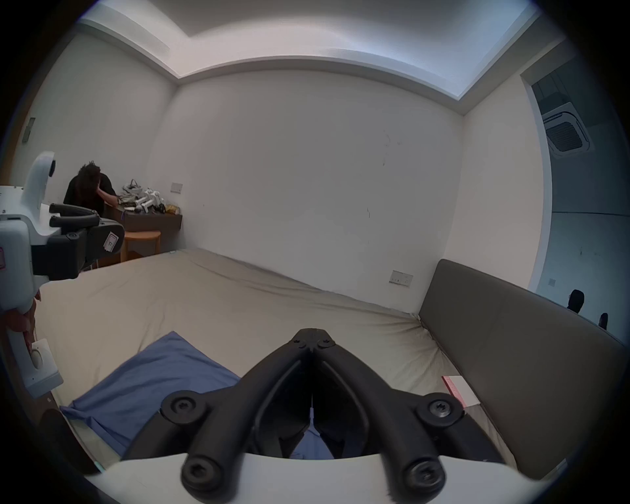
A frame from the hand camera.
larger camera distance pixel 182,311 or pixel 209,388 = pixel 182,311
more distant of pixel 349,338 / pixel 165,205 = pixel 165,205
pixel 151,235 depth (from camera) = 107.0 cm
